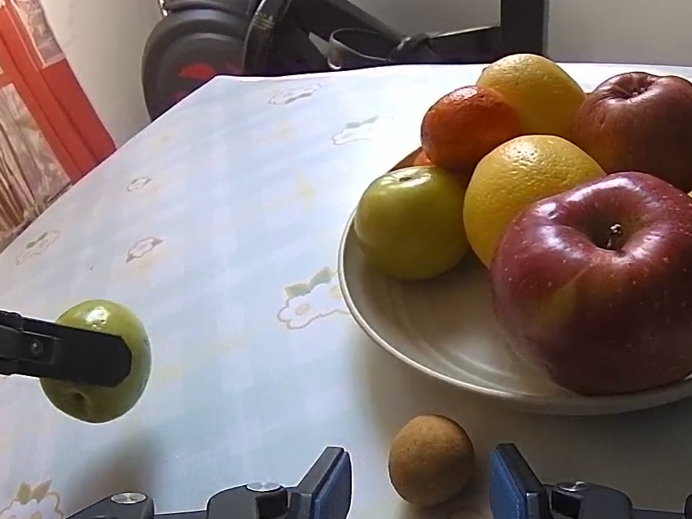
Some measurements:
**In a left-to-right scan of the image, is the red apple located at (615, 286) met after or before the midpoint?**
After.

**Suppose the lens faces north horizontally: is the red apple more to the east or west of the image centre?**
East.

